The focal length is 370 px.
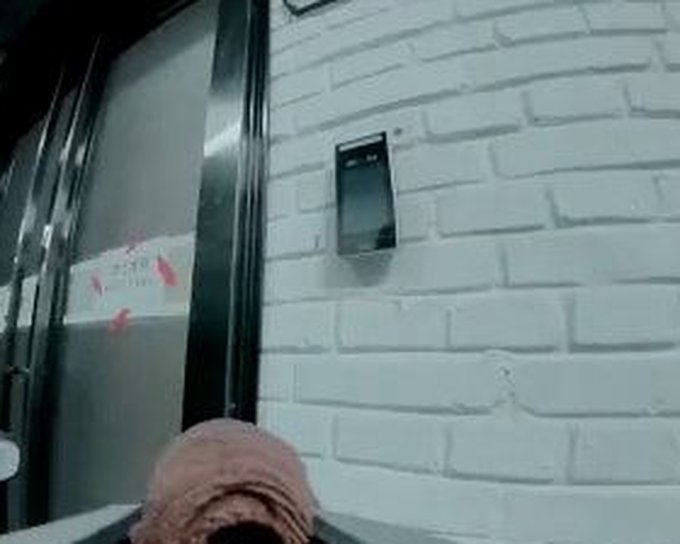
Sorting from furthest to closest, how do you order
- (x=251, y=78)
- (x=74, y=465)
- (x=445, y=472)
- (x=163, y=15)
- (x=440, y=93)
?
(x=163, y=15), (x=74, y=465), (x=251, y=78), (x=440, y=93), (x=445, y=472)

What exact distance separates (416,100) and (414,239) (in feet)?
0.645

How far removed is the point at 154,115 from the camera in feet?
3.320

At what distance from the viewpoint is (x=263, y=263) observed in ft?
1.643

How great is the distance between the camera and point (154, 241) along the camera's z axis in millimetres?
858

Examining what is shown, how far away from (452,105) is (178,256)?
0.645 meters

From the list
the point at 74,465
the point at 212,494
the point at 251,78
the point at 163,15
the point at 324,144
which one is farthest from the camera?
the point at 163,15

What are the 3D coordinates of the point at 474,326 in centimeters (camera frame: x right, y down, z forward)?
(14.5, 5.5, 39.9)

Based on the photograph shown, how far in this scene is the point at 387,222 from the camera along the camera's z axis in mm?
433

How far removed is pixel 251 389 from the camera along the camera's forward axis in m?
0.447

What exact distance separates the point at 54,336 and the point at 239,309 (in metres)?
0.895

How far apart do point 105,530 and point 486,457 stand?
38.4cm

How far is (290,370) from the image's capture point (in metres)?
0.452

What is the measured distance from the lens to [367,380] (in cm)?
41.9

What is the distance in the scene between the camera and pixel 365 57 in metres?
0.545

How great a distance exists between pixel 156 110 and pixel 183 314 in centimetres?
69.8

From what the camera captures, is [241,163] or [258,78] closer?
[241,163]

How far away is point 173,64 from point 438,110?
38.81 inches

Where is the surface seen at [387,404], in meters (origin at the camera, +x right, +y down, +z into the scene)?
(0.057, 0.145, 0.404)

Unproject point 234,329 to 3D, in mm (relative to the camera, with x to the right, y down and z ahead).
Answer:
(-134, 73, 454)

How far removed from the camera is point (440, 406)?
0.386 meters

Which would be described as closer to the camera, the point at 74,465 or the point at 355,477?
the point at 355,477

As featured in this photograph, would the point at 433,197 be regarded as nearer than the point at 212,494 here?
No
